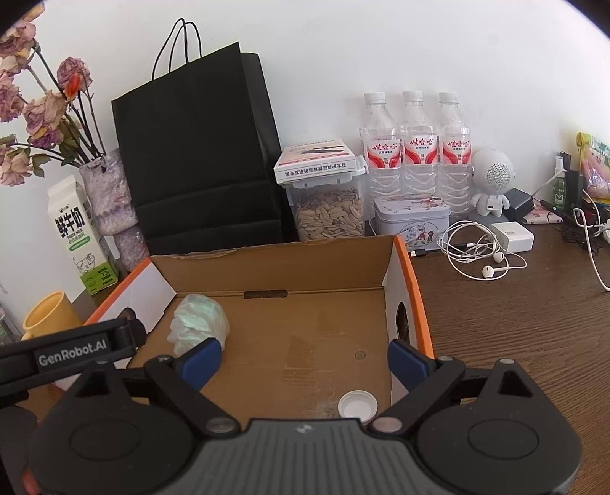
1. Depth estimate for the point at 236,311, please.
Around 33.9 centimetres.
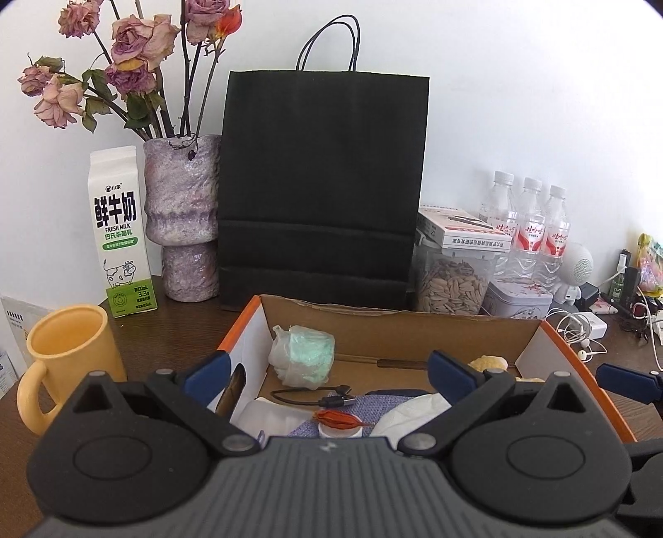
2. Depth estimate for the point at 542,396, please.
Around 6.9 centimetres.
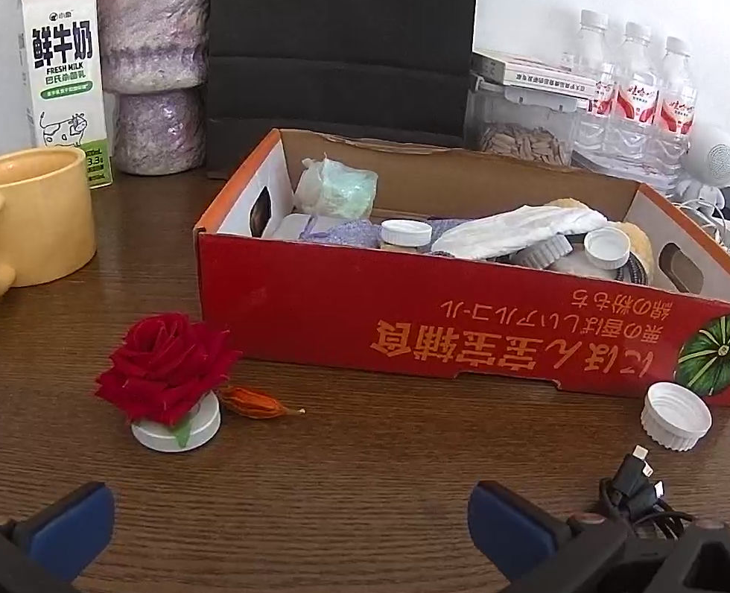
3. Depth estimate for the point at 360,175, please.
Around 41.4 centimetres.
